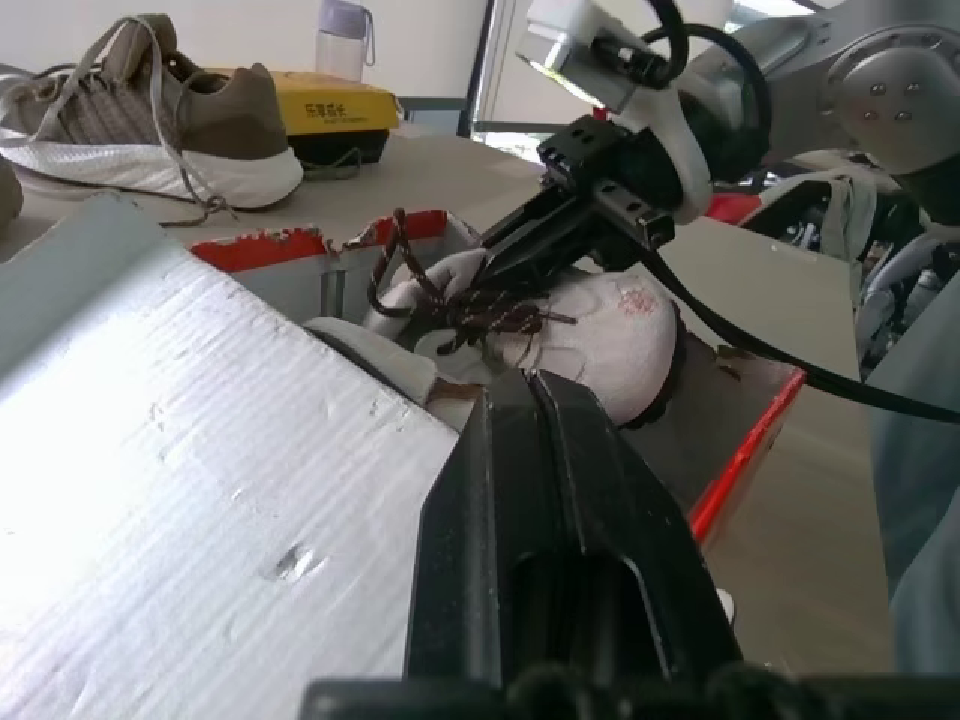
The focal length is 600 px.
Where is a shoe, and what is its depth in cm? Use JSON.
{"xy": [141, 120], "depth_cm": 42.7}
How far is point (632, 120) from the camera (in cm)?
23.7
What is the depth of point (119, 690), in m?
0.099
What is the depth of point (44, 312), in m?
0.173
